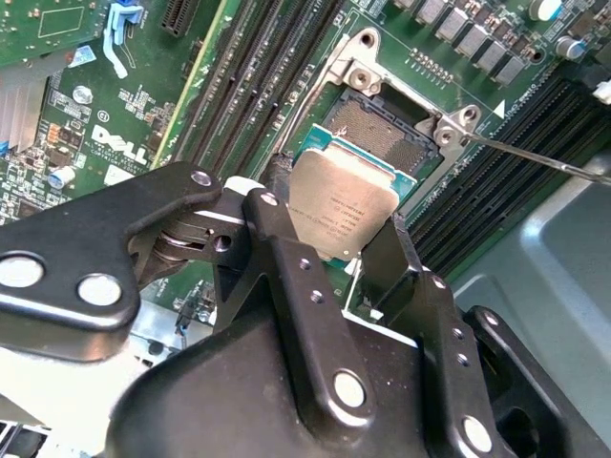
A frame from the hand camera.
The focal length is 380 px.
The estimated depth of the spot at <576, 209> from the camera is 17.7 centimetres.
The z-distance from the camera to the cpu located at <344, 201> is 14.3 centimetres.
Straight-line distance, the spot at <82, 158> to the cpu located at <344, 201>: 13.0 centimetres.
